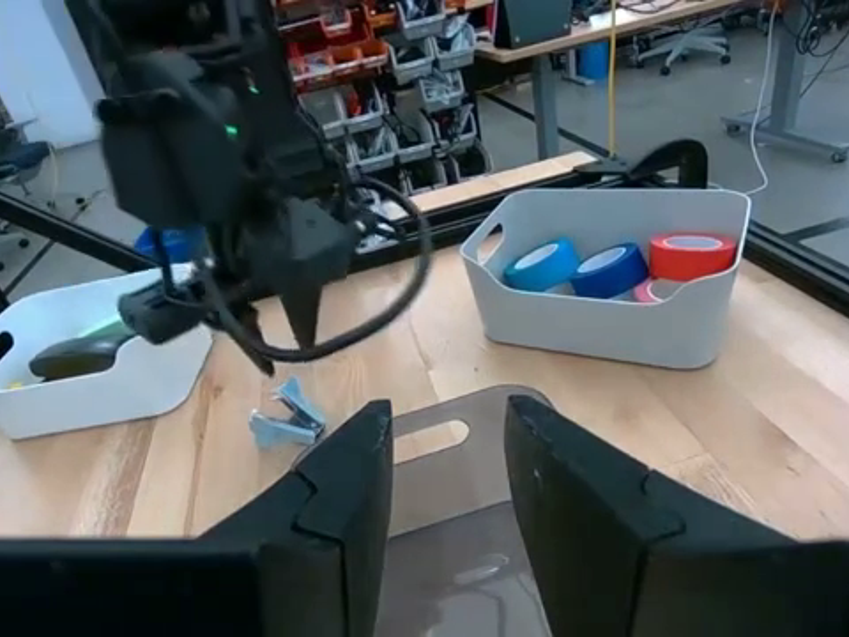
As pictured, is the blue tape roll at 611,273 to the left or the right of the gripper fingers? right
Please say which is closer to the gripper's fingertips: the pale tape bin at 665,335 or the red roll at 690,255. the pale tape bin
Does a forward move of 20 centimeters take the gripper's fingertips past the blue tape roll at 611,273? no
